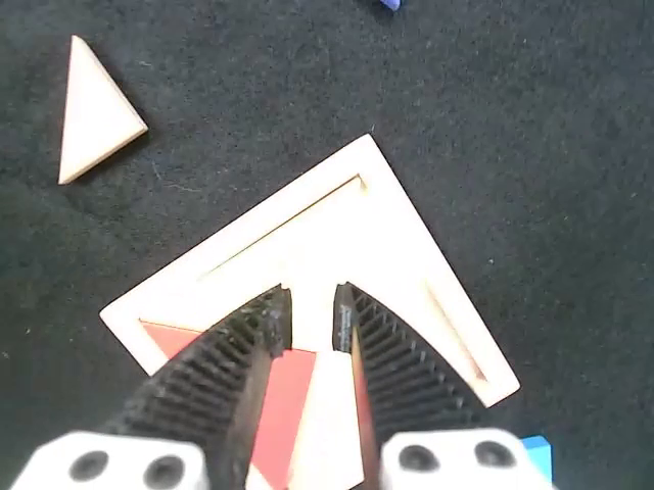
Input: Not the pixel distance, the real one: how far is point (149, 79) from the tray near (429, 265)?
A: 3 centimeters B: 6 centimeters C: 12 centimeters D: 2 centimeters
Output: C
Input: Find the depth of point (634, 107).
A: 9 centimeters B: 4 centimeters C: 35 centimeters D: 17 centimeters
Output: D
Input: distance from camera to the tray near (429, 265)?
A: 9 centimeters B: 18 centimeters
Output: B
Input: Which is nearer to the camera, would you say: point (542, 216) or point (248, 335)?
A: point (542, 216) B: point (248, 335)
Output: B
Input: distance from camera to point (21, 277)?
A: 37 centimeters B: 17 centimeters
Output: B
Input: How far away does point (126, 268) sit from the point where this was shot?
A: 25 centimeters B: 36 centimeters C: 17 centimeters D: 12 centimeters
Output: C
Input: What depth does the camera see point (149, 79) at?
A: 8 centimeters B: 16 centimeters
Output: B
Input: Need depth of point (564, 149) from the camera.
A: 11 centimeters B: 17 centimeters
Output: B
